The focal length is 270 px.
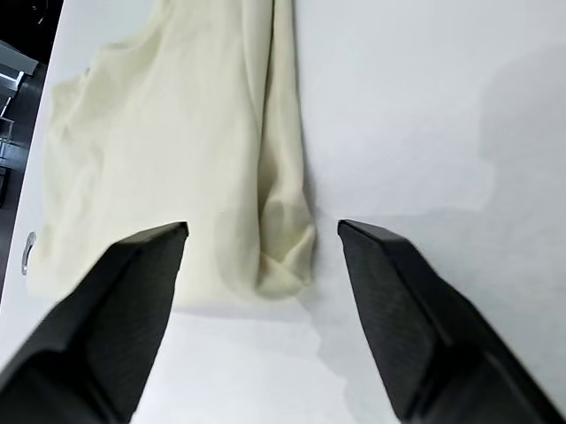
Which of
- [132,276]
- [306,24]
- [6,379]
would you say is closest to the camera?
[6,379]

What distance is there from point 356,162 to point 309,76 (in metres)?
0.051

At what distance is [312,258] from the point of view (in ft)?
0.374

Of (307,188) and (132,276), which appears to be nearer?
(132,276)

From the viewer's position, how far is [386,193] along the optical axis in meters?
0.101

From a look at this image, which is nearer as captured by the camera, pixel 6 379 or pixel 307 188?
pixel 6 379

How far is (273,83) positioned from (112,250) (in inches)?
4.10

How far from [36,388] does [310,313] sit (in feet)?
0.287

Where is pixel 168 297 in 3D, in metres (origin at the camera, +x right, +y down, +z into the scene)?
(-0.036, 0.023, 0.085)

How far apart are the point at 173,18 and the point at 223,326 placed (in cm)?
23.2

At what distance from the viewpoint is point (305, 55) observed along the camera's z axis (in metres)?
0.129

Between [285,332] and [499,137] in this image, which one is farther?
[285,332]

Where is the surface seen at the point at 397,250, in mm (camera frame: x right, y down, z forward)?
(29, 6, 66)

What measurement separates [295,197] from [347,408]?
0.275 ft

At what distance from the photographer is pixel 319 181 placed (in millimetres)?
116

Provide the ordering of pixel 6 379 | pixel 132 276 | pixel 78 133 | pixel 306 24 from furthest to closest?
1. pixel 78 133
2. pixel 306 24
3. pixel 132 276
4. pixel 6 379

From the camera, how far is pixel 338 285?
0.108 m

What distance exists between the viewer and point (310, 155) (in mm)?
120

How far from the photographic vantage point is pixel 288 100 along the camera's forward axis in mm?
126

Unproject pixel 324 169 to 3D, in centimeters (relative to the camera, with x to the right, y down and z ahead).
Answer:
(1.8, -2.4, 11.5)

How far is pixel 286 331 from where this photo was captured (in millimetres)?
119

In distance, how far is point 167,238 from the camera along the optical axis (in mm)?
85
